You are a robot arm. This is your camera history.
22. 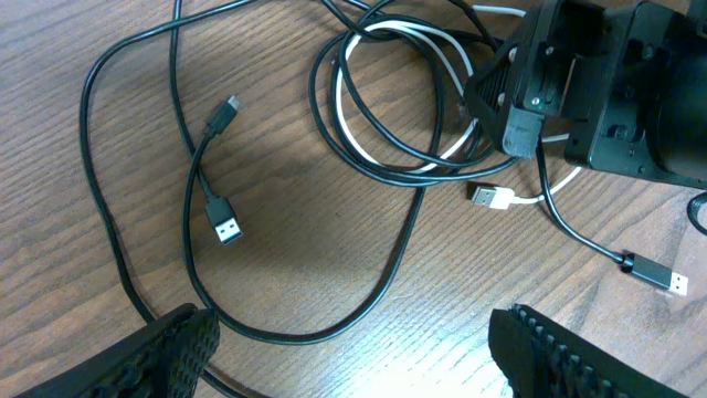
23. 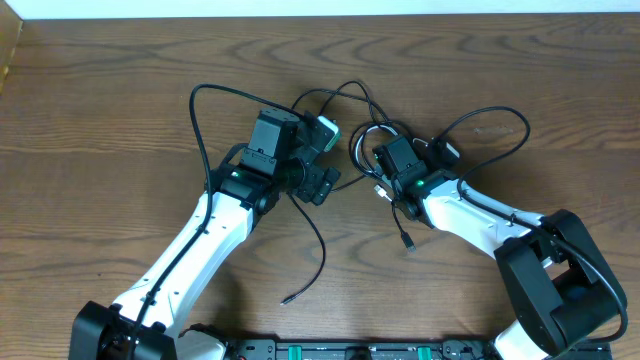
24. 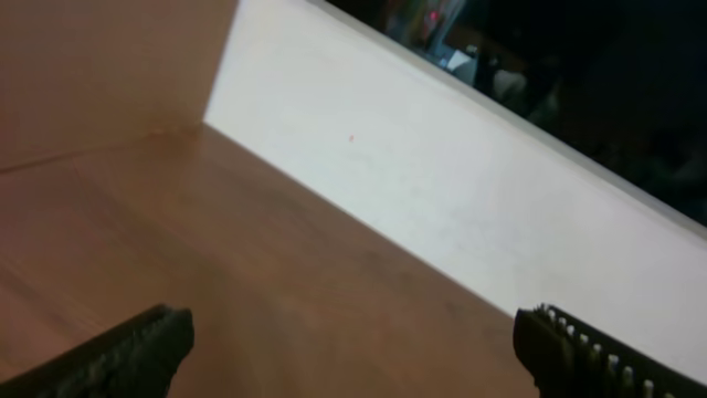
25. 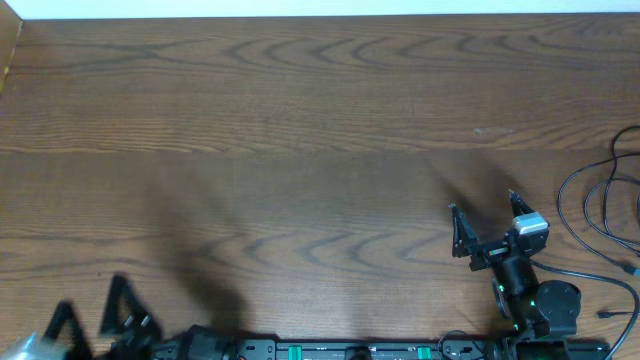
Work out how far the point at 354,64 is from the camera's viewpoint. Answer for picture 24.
about 73.6 cm
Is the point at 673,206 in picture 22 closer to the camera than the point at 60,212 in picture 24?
yep
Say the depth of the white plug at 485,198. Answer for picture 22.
about 24.2 cm
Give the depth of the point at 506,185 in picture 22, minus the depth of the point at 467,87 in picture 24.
-46.1 cm
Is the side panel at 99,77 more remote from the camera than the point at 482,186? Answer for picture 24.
nope
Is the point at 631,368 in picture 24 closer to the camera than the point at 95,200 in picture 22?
yep
